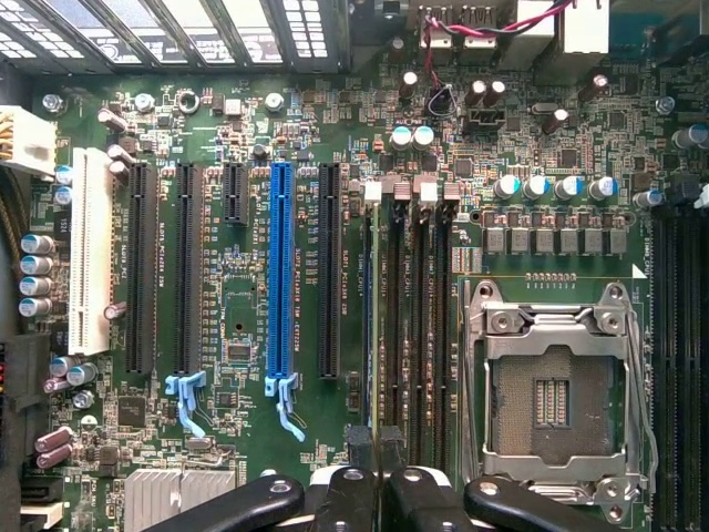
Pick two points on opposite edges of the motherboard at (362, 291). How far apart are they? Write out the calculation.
Physical span ~ 27.3 cm
Opposite edges: (28, 293), (653, 291)
Span in pixels = sqrt((653 - 28)**2 + (293 - 291)**2) = 625 px
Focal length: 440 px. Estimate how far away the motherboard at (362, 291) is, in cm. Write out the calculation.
Distance from the camera = focal length * physical span / span in pixels = 440 * 27.3 / 625 = 19.2 cm
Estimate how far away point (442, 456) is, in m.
0.188
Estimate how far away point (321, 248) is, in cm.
18.8
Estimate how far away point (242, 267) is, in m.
0.194
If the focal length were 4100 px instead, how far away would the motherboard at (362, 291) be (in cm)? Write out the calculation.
Distance from the camera = focal length * physical span / span in pixels = 4100 * 27.3 / 625 = 179.1 cm
